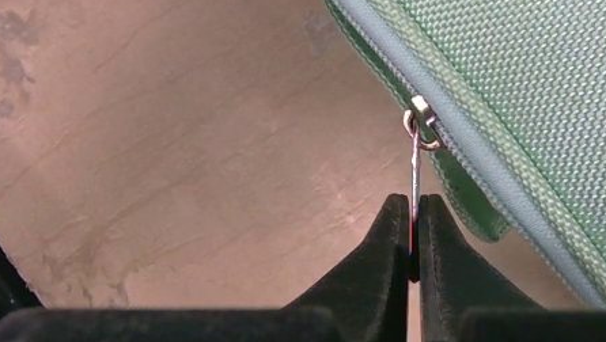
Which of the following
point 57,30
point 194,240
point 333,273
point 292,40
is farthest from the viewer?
point 57,30

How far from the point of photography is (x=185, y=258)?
0.260m

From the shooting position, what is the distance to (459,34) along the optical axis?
0.349 ft

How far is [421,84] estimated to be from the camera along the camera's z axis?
0.355ft

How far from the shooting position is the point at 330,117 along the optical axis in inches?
8.96

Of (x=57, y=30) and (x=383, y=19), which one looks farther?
(x=57, y=30)

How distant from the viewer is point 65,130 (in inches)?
11.28

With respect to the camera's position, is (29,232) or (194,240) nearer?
(194,240)

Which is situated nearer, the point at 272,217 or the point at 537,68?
the point at 537,68

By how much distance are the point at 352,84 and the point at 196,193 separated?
81 mm

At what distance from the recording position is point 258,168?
0.243 metres

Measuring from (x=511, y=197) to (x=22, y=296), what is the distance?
25.7 centimetres

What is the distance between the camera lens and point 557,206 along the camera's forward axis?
4.00 inches

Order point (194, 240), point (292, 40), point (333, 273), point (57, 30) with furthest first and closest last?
point (57, 30), point (194, 240), point (292, 40), point (333, 273)

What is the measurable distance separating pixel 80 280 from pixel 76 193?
0.038 m

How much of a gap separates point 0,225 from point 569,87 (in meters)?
0.280

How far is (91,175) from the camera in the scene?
0.280 m

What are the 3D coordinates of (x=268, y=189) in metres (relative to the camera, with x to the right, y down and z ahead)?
(-0.012, 0.007, 0.241)

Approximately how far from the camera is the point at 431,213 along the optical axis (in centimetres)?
12.2

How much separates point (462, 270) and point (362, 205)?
131 mm

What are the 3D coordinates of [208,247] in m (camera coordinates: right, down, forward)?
(-0.037, 0.031, 0.254)

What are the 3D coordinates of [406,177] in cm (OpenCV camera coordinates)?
(3.8, 0.2, 21.4)

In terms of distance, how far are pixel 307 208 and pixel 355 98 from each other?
4.6 cm
